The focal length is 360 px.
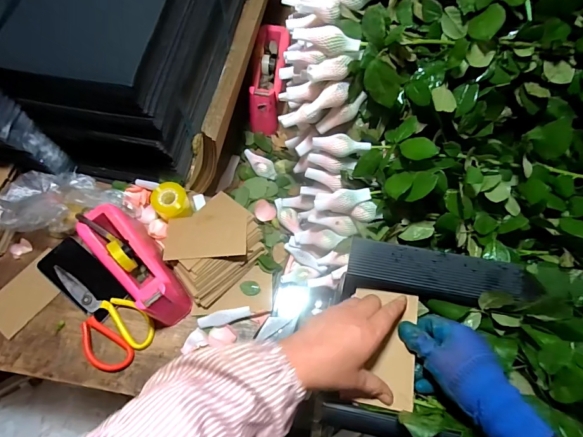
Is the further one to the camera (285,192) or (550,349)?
(285,192)

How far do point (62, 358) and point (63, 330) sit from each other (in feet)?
0.143

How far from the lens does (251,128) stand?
0.758 meters

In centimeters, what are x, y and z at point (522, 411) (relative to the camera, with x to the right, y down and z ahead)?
(21.9, 18.3, 34.4)

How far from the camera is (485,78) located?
1.566ft

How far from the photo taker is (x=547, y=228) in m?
0.498

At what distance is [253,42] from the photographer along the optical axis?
0.742 metres

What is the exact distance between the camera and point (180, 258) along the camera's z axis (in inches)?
23.76

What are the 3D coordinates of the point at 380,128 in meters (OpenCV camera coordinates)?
(0.129, -0.130, 0.526)

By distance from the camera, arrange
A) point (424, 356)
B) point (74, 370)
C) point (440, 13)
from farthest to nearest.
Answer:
point (74, 370)
point (440, 13)
point (424, 356)

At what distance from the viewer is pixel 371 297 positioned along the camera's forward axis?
44.8 cm

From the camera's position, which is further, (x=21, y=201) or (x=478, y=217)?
(x=21, y=201)

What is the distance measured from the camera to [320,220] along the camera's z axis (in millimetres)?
575

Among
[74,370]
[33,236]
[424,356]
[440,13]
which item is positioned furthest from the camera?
[33,236]

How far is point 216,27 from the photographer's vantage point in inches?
29.54

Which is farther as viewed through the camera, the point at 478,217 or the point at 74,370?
the point at 74,370

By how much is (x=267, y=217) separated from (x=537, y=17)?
498 mm

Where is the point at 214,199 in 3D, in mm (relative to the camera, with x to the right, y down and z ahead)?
(-140, -34, 662)

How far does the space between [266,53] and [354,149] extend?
34.6 cm

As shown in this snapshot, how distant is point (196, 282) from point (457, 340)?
1.273ft

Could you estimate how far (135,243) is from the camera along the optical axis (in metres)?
0.580

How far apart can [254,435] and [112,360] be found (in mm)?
358

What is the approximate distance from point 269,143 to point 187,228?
0.246 metres
